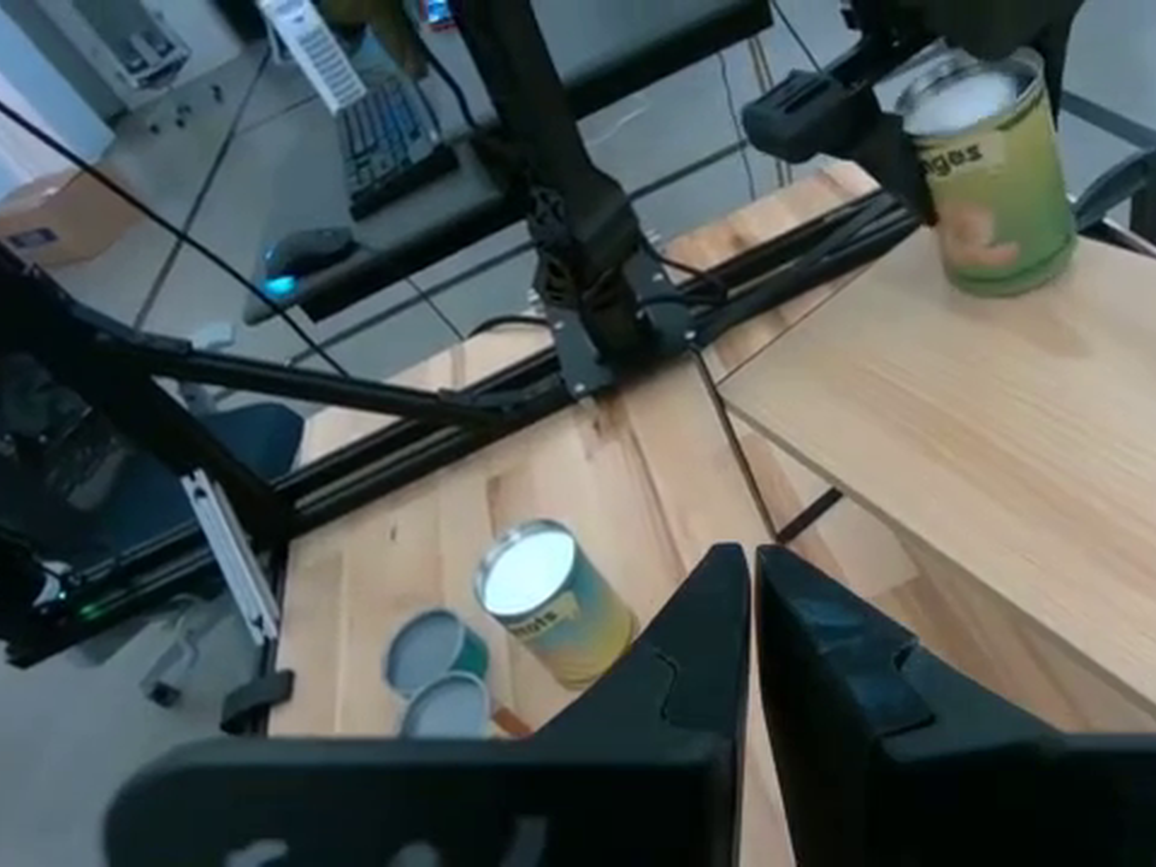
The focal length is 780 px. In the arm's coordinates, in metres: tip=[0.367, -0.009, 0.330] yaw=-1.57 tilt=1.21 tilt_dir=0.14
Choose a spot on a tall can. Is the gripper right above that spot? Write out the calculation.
Tall can: at (995, 177)
Where the gripper would land: below the image
Error right in the image ≈ 0.102 m
Error up in the image ≈ 0.279 m
Image right, in the arm's axes = (cos(yaw), sin(yaw)) = (cos(-1.57), sin(-1.57)) = (0.001, -1.000)
Image up, in the arm's axes = (-sin(yaw), cos(yaw)) = (1.000, 0.001)
Move = error right × image right + error up × image up = 0.102 × (0.001, -1.000) + 0.279 × (1.000, 0.001) = (0.279, -0.102) m
Target = tip + move = (0.367, -0.009) + (0.279, -0.102) = (0.646, -0.111) m
Length of the move = √(0.279² + (-0.102)²) = 0.297 m
Lined up (within 0.02 m)? 0.297 ≥ 0.02, so no
